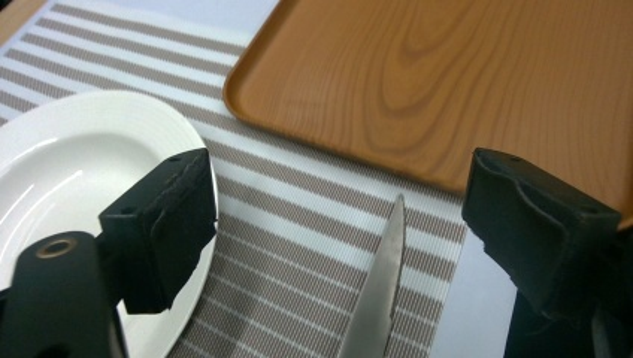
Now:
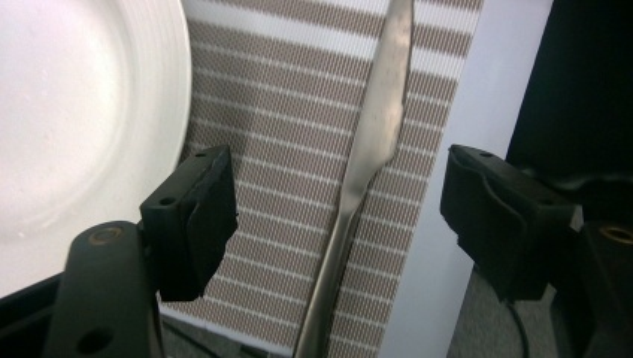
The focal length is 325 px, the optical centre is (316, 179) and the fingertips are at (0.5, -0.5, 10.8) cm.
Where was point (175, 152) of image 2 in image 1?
[171, 341]
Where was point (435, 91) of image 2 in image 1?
[422, 309]
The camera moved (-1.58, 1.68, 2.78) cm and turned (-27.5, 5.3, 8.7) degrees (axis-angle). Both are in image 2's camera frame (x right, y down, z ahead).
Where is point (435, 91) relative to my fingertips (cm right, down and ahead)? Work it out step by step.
Match in image 1: (422, 309)
Lens distortion: small
Without the rotation = (422, 309) rotated by (27.5, -5.3, -8.7) degrees = (390, 132)
Parallax in x = 390 - 435 = -45 px
Pixels from centre = 390 - 316 = 74 px
Depth = (focal length * move right - pixels from centre * move ahead) / parallax = (325 * (-1.58) - 74 * 2.78) / (-45) = (-513.5 - 205.72) / (-45) = -719.22 / (-45) = 16.0 cm
Right of the camera = (x - centre x) * depth / focal length = (435 - 316) * 16.0 / 325 = 5.9 cm
Down from the camera = (y - centre y) * depth / focal length = (91 - 179) * 16.0 / 325 = -4.3 cm
Offset = (right, down, depth) - fingertips = (5.9, -4.3, 16.0) - (0.5, -0.5, 10.8) = (5.4, -3.8, 5.2) cm
If I closed now, would that point be between the fingertips? no
